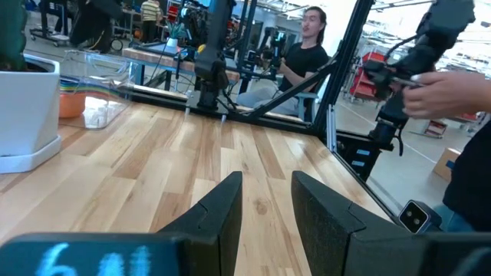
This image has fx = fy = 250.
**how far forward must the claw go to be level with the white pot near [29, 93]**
About 8.4 inches.

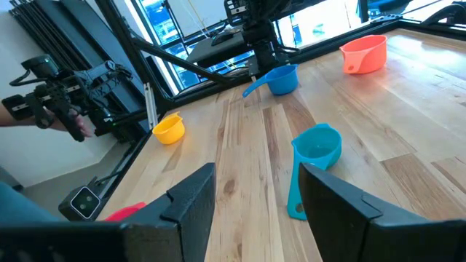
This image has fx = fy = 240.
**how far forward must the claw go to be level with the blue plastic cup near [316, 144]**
About 8.0 inches.

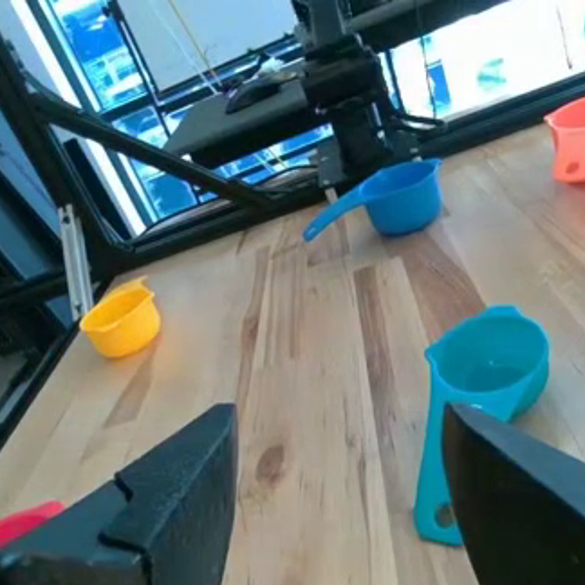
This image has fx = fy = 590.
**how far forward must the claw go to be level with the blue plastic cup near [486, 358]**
About 8.0 inches.

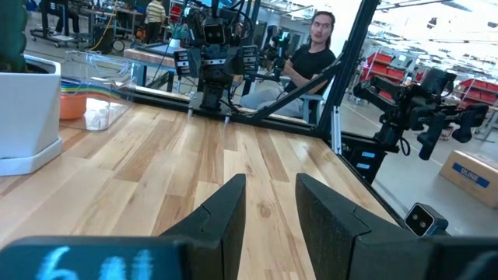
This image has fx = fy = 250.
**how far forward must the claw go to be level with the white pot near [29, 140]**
About 8.5 inches.

